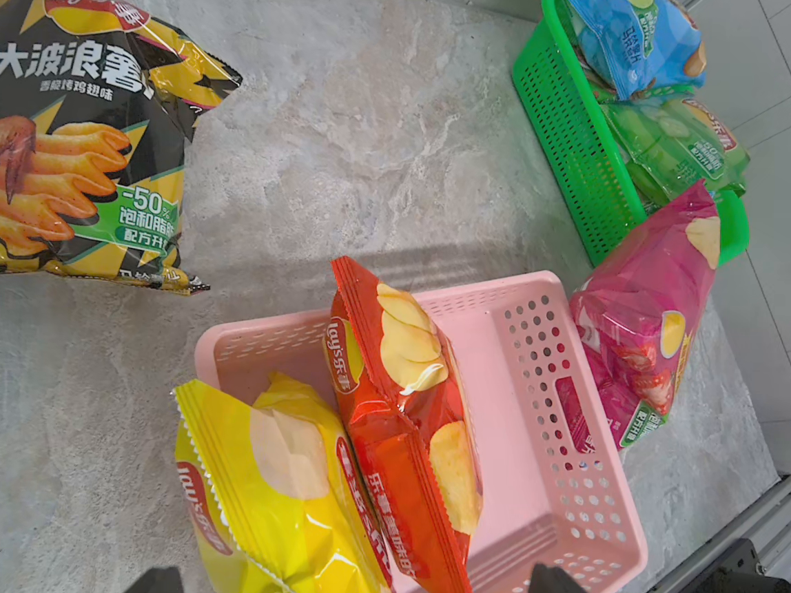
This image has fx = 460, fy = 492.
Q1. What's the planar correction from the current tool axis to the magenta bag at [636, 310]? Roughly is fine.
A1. Right: 24 centimeters; down: 9 centimeters.

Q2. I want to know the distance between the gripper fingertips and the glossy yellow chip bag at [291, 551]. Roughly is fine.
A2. 8 centimeters.

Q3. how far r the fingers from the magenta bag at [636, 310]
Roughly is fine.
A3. 40 centimeters.

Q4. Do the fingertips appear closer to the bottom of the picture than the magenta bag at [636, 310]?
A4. Yes.

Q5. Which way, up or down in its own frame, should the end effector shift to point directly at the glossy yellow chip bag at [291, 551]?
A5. Down.

